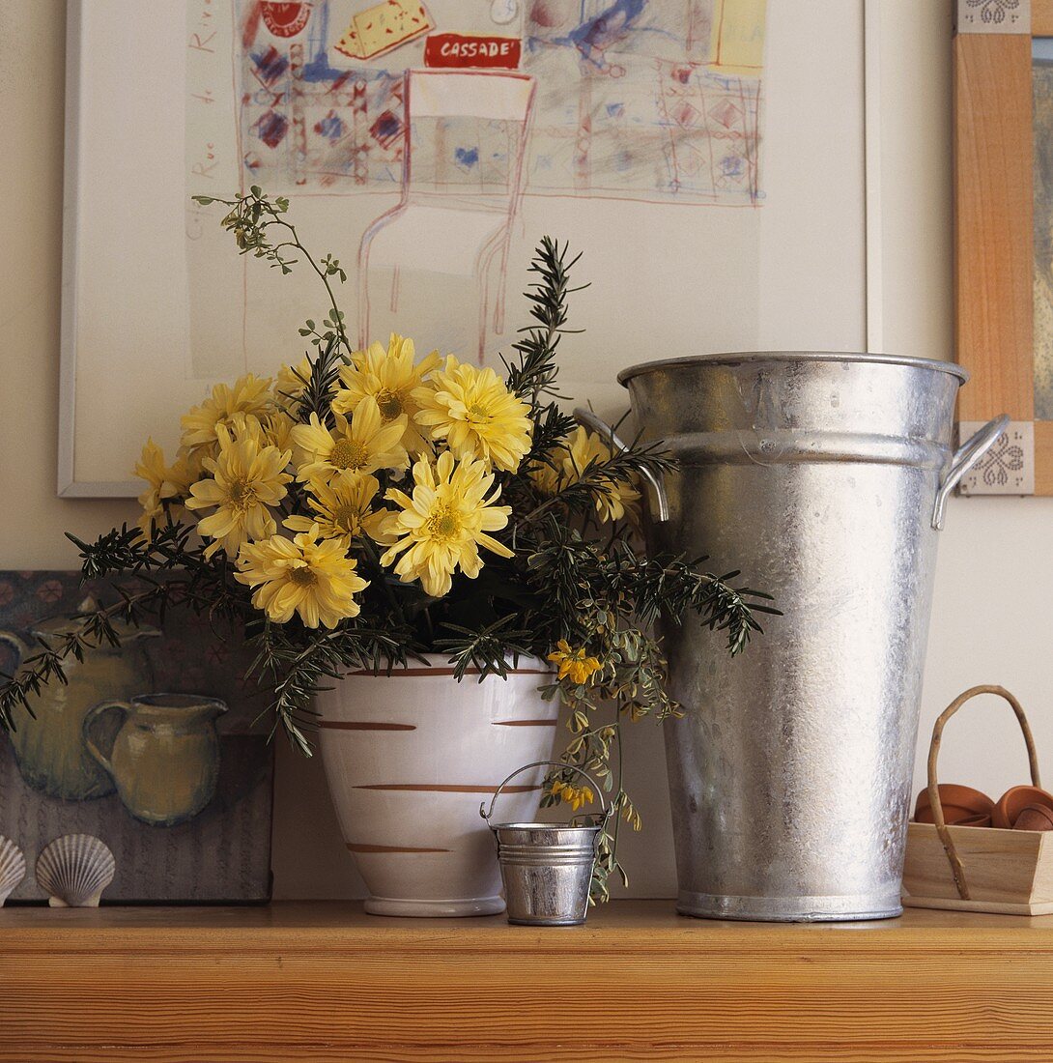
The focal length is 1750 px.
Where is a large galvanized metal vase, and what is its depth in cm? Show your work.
Position in the image: (839, 634)
Opposite edges: (788, 918), (814, 353)
Apparent size = sqrt((814 - 788)**2 + (918 - 353)**2) = 566 px
True size ~ 38.0 cm
Depth = focal length * true size / apparent size = 1750 * 38.0 / 566 = 117.5 cm
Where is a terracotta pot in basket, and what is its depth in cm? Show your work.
Position in the image: (956, 806)
Opposite edges: (917, 804), (993, 809)
Apparent size = sqrt((993 - 917)**2 + (809 - 804)**2) = 76 px
True size ~ 5.5 cm
Depth = focal length * true size / apparent size = 1750 * 5.5 / 76 = 126.6 cm
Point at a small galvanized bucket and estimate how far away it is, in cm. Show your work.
Position in the image: (547, 860)
Opposite edges: (543, 926), (552, 761)
Apparent size = sqrt((552 - 543)**2 + (926 - 761)**2) = 165 px
True size ~ 10.7 cm
Depth = focal length * true size / apparent size = 1750 * 10.7 / 165 = 113.5 cm
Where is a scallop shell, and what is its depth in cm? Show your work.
Position in the image: (75, 871)
Opposite edges: (42, 889), (108, 850)
Apparent size = sqrt((108 - 42)**2 + (889 - 850)**2) = 77 px
True size ~ 5.5 cm
Depth = focal length * true size / apparent size = 1750 * 5.5 / 77 = 125.0 cm
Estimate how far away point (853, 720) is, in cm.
116.8
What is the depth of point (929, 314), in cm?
137.9
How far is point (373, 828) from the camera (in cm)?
116.8
